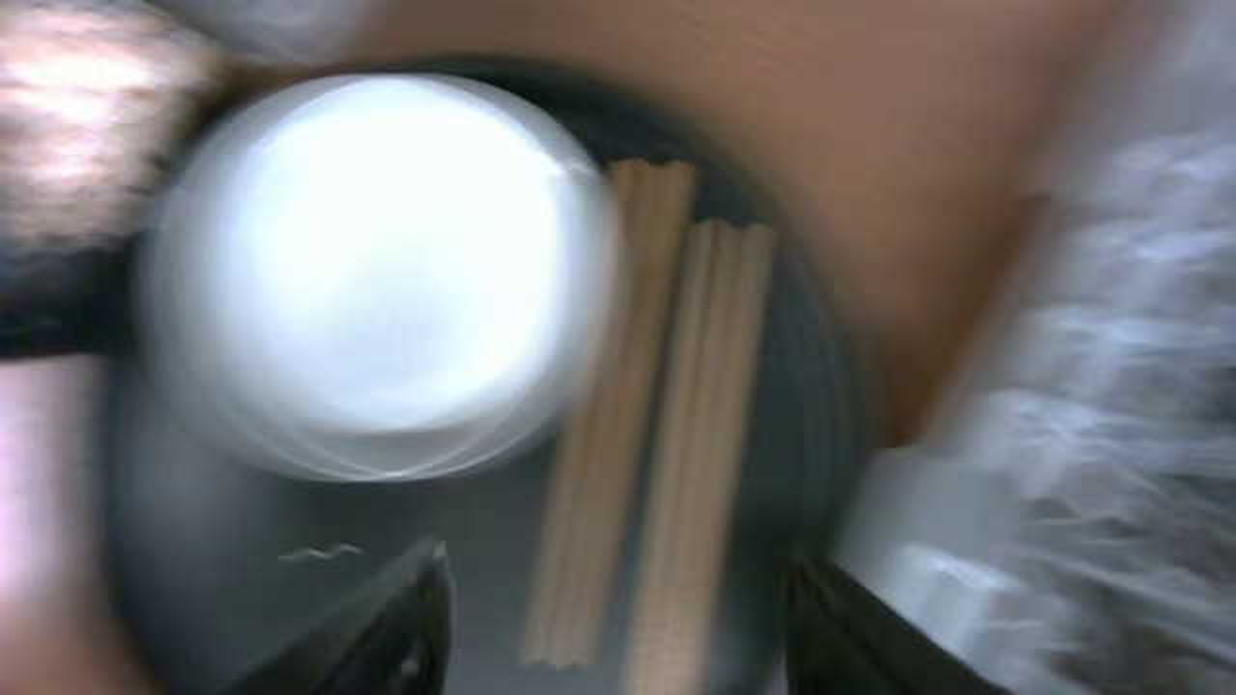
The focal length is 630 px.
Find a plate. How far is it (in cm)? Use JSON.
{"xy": [377, 271], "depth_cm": 30.7}
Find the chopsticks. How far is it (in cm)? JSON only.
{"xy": [665, 425], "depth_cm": 30.4}
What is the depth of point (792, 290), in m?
0.310
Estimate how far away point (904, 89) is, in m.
0.332
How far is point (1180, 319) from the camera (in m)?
0.228
